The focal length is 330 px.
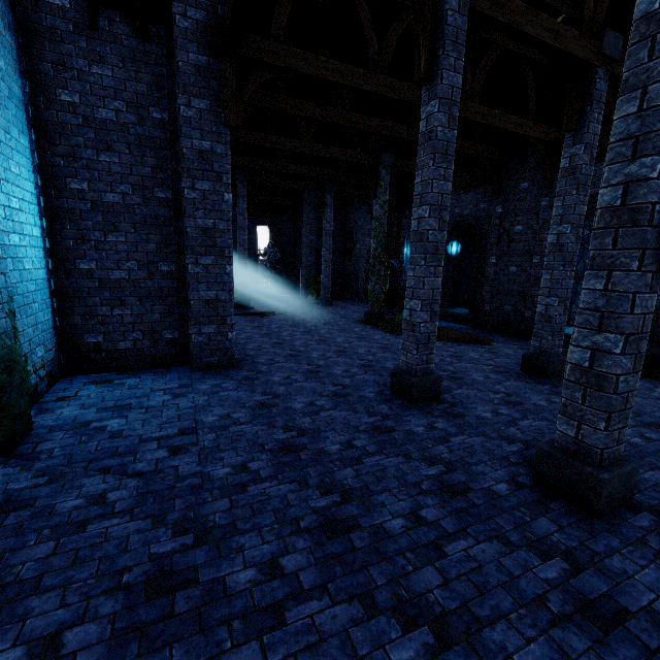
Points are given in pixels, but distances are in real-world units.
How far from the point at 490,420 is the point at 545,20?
716cm

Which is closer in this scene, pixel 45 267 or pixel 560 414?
pixel 560 414

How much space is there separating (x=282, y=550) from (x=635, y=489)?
4.22m

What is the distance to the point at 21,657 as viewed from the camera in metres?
2.11

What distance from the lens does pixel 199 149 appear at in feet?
22.3

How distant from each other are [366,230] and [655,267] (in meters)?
20.1

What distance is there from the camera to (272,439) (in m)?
4.80

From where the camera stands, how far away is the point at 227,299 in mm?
7602

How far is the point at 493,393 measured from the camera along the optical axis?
6883mm

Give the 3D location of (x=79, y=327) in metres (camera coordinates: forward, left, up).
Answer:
(6.97, 5.28, 0.05)

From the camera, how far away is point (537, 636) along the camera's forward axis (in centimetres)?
233

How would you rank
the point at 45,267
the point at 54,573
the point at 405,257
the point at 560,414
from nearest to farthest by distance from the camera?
1. the point at 54,573
2. the point at 560,414
3. the point at 45,267
4. the point at 405,257

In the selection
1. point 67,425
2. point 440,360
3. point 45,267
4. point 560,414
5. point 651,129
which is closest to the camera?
point 651,129

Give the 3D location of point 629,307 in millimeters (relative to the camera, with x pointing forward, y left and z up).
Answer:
(3186, -2892, 214)

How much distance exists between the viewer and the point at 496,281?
43.7 ft

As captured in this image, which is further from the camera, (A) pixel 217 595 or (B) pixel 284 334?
(B) pixel 284 334

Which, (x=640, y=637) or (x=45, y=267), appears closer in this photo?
(x=640, y=637)

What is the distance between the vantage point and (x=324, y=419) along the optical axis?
5.49 metres

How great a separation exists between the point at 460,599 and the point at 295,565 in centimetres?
134

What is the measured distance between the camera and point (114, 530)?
123 inches

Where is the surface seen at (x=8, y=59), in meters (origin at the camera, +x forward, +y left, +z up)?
(5.40, 5.26, 4.43)

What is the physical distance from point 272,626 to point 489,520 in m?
2.31

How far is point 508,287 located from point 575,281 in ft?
7.23
